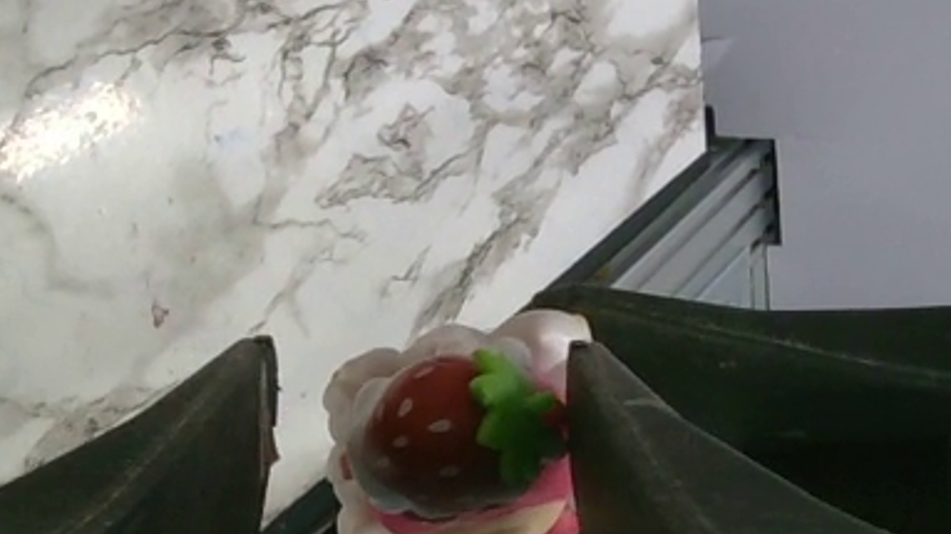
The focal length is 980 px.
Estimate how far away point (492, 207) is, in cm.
47.8
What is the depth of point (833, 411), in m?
0.198
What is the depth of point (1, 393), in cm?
29.6
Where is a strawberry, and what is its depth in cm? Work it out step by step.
Position in the image: (460, 438)
Opposite edges: (392, 511), (518, 370)
Size in pixels = sqrt((518 - 392)**2 + (511 - 370)**2) = 189 px
Physical size ~ 2.8 cm
Distance from the camera = focal length * physical size / size in pixels = 980 * 2.8 / 189 = 14.5 cm
